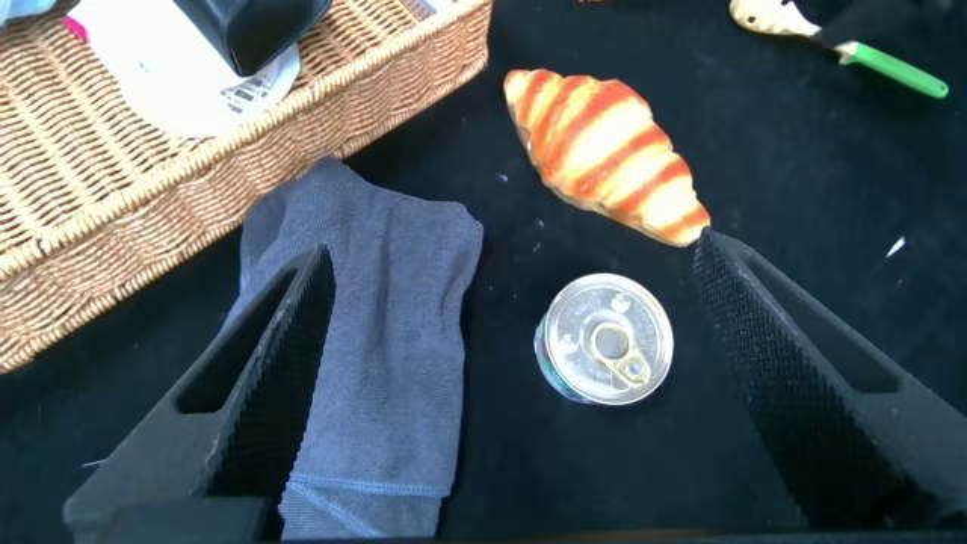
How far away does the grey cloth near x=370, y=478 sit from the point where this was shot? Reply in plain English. The grey cloth near x=370, y=478 is at a depth of 233mm.
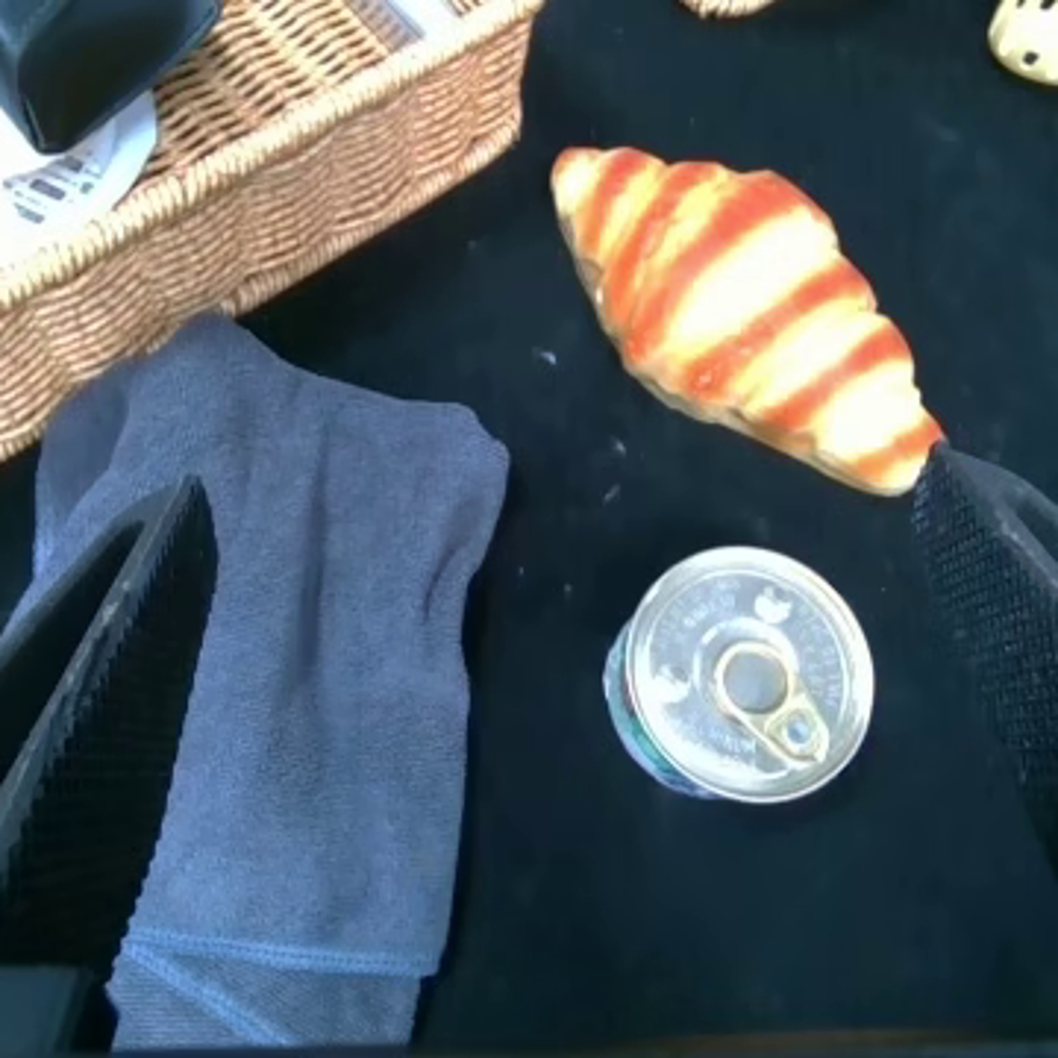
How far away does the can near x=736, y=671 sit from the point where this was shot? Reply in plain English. The can near x=736, y=671 is at a depth of 247mm.
